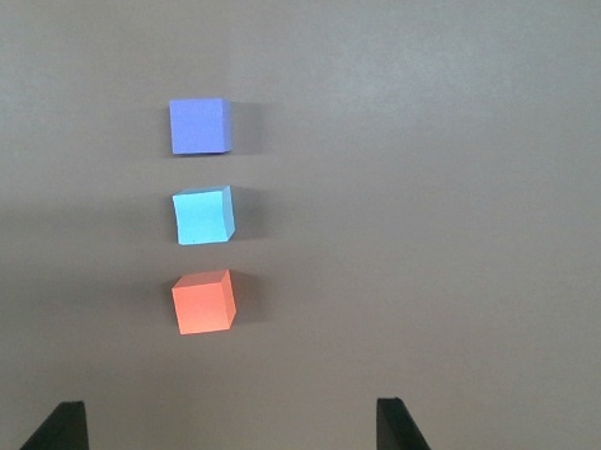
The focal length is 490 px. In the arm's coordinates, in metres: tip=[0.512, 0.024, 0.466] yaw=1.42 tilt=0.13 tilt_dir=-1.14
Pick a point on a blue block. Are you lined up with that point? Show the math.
Blue block: at (201, 121)
Where the gripper would land: (291, 207)
Gap right in the image ≈ -0.097 m
Gap up in the image ≈ 0.107 m
Image right, in the arm's axes = (cos(yaw), sin(yaw)) = (cos(1.42), sin(1.42)) = (0.150, 0.989)
Image up, in the arm's axes = (-sin(yaw), cos(yaw)) = (-0.989, 0.150)
Move = gap right · image right + gap up · image up = -0.097 · (0.150, 0.989) + 0.107 · (-0.989, 0.150) = (-0.120, -0.080) m
New position = tip + move = (0.512, 0.024) + (-0.120, -0.080) = (0.392, -0.056) m
Distance to move = √((-0.120)² + (-0.080)²) = 0.144 m
Lined up (within 0.02 m)? 0.144 ≥ 0.02, so no
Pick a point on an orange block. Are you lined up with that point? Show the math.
Orange block: at (203, 295)
Where the gripper would land: (291, 207)
Gap right in the image ≈ -0.103 m
Gap up in the image ≈ -0.099 m
Image right, in the arm's axes = (cos(yaw), sin(yaw)) = (cos(1.42), sin(1.42)) = (0.150, 0.989)
Image up, in the arm's axes = (-sin(yaw), cos(yaw)) = (-0.989, 0.150)
Move = gap right · image right + gap up · image up = -0.103 · (0.150, 0.989) + (-0.099) · (-0.989, 0.150) = (0.082, -0.117) m
New position = tip + move = (0.512, 0.024) + (0.082, -0.117) = (0.594, -0.093) m
Distance to move = √(0.082² + (-0.117)²) = 0.143 m
Lined up (within 0.02 m)? 0.143 ≥ 0.02, so no
